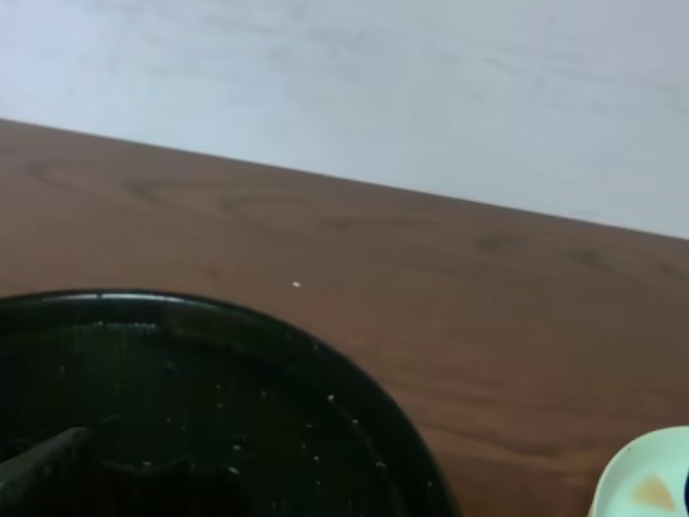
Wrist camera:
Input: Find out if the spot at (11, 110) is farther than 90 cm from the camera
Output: Nope
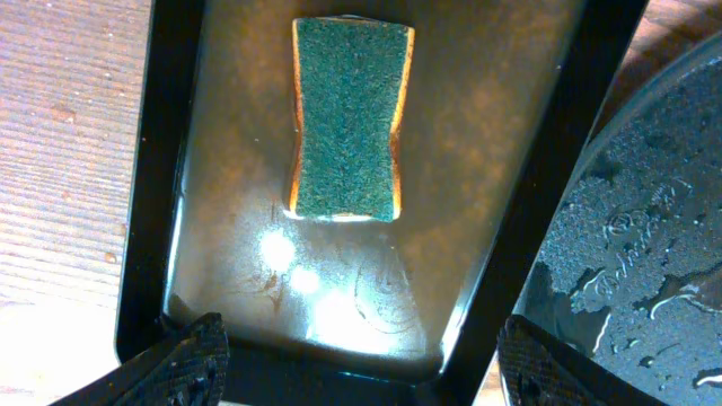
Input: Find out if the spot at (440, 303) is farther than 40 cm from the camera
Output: Nope
